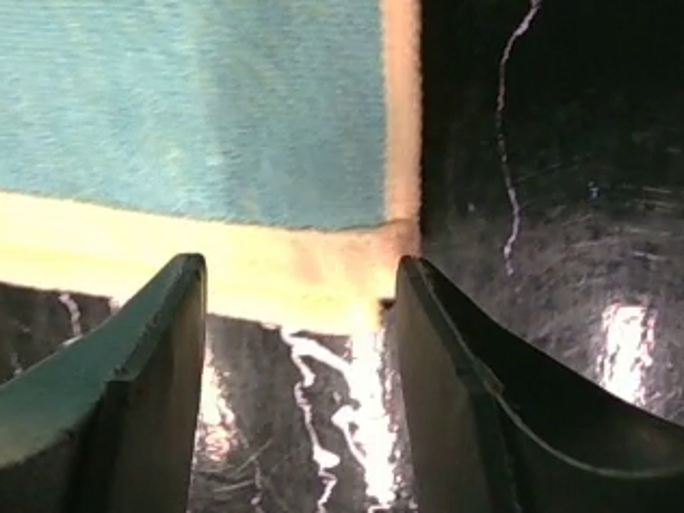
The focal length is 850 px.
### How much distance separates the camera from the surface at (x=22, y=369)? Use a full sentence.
The surface at (x=22, y=369) is at a depth of 246 millimeters.

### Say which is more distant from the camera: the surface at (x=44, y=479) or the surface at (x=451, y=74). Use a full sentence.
As for the surface at (x=44, y=479) and the surface at (x=451, y=74), the farther away is the surface at (x=451, y=74).

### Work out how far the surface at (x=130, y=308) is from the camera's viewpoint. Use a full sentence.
The range from the camera to the surface at (x=130, y=308) is 118 millimeters.

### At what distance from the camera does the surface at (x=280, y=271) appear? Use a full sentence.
The surface at (x=280, y=271) appears at a camera distance of 174 millimeters.

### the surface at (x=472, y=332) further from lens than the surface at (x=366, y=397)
No.

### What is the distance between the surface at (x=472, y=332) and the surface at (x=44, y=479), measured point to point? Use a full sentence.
The segment joining the surface at (x=472, y=332) and the surface at (x=44, y=479) has a length of 60 millimeters.

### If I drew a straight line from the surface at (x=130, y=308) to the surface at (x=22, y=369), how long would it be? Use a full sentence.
The distance from the surface at (x=130, y=308) to the surface at (x=22, y=369) is 146 millimeters.

